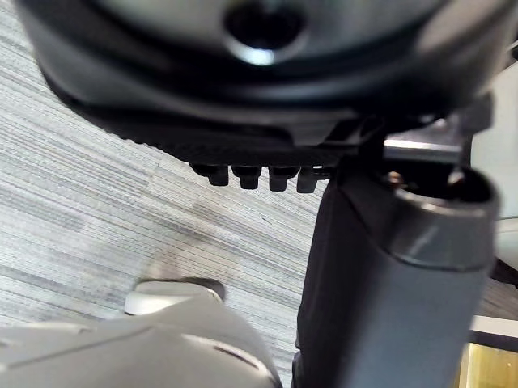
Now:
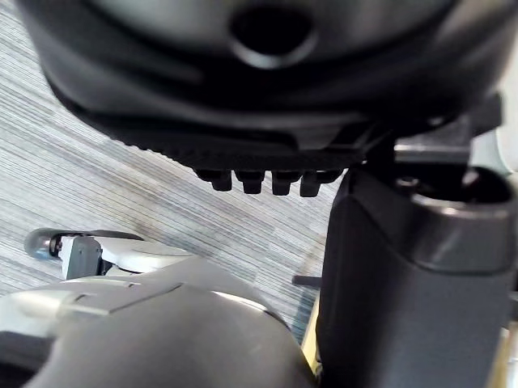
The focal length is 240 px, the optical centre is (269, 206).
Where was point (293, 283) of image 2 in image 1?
hidden
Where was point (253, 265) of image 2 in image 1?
hidden
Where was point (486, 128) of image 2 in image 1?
on the gripper
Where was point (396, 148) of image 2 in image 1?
moved
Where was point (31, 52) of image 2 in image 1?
hidden
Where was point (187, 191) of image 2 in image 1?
[265, 242]
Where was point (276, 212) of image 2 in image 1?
hidden
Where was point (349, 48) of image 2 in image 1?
on the gripper
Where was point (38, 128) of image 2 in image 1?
[142, 201]
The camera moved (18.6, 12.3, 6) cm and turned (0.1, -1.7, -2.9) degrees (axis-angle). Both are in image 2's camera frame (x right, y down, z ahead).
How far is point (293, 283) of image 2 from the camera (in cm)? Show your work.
Match in image 1: hidden, so can't triangulate
Depth ≈ 60.5 cm
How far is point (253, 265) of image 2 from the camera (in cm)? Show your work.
Match in image 1: hidden, so can't triangulate
Depth ≈ 57.3 cm
